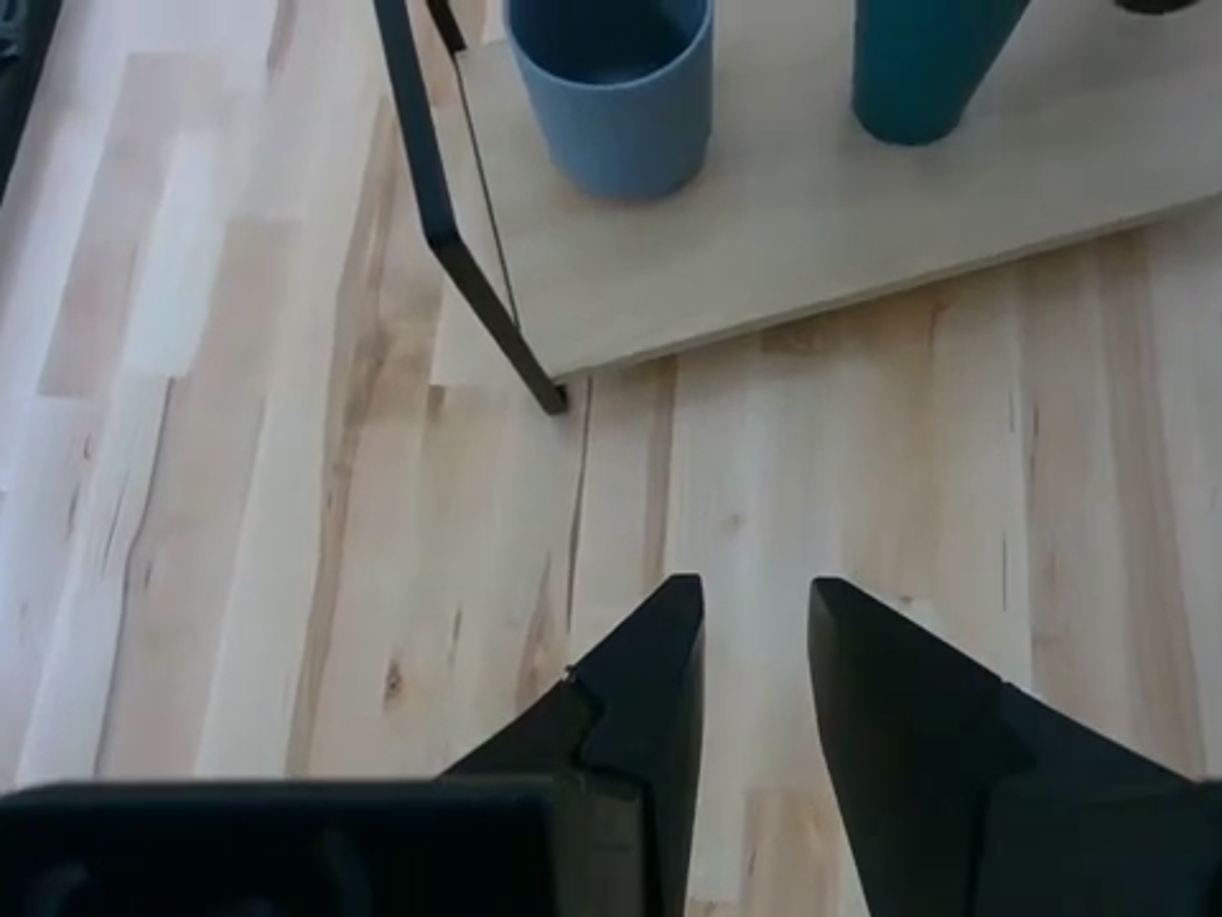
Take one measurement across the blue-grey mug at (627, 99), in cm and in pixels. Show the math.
Actual span ≈ 7.8 cm
Edges: (530, 99), (711, 99)
Apparent span = 711 - 530 = 181 px
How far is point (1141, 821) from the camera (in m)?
0.04
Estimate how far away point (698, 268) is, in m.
0.40
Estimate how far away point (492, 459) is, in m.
0.43
